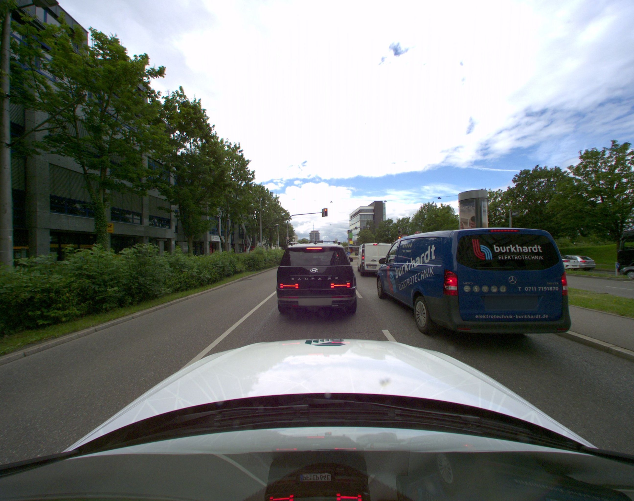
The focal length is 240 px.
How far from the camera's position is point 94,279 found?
603cm

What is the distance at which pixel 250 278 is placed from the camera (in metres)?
14.7

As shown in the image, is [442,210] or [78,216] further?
[442,210]

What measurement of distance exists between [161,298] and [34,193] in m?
12.3

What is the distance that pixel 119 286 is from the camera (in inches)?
245

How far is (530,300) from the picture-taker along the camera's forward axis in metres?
3.32

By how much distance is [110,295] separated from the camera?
6.05m

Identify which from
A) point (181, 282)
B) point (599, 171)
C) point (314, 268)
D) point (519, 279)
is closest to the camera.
point (519, 279)

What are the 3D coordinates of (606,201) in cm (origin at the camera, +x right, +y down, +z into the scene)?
(2816, -468, 2343)

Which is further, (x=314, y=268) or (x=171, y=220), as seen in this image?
(x=171, y=220)

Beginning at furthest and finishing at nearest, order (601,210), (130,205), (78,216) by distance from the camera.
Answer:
1. (601,210)
2. (130,205)
3. (78,216)

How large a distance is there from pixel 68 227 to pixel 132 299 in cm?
1241

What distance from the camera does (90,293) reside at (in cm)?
585

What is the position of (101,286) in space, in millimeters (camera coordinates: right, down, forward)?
(-5454, 917, 5878)

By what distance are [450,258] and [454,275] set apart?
26 cm

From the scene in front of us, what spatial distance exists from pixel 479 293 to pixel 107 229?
1619 centimetres

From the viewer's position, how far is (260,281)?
42.3 ft

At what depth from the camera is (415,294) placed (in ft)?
15.3

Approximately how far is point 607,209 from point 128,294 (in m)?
36.1

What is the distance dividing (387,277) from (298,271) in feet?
9.01

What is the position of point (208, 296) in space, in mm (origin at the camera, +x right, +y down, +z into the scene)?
(-4297, 1771, 9025)

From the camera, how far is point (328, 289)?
5.01 meters

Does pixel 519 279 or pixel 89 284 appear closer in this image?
pixel 519 279
